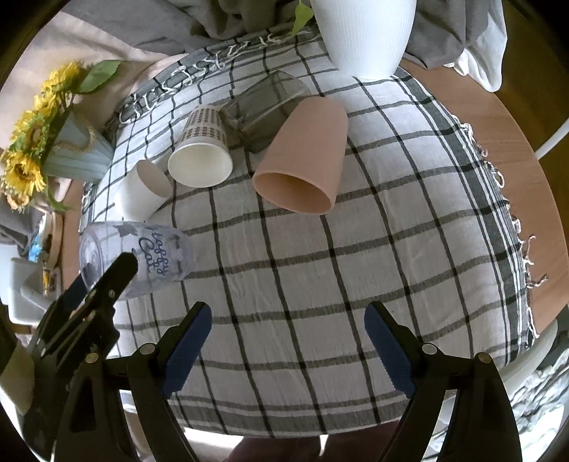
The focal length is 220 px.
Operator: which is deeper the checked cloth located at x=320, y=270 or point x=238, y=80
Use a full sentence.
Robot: Of the checked cloth located at x=320, y=270 and point x=238, y=80, the camera is farther from point x=238, y=80.
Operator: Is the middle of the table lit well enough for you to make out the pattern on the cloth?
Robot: Yes, the middle of the table is bright enough for the cloth's pattern to be seen clearly.
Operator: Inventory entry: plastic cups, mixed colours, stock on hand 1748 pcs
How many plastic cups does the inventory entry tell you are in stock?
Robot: 1748 pcs
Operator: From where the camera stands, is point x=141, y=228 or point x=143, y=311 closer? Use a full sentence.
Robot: Between point x=141, y=228 and point x=143, y=311, the one closer to the camera is point x=141, y=228.
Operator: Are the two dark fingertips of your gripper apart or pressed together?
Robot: They are apart, so the gripper is open.
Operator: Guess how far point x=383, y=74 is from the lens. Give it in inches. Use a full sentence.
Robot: The distance between the camera and point x=383, y=74 comes out to 8.9in.
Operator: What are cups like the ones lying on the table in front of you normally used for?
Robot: They are normally used for holding drinks.
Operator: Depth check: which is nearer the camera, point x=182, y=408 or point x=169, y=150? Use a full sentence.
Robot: Of the two, point x=182, y=408 and point x=169, y=150, the one nearest the camera is point x=182, y=408.
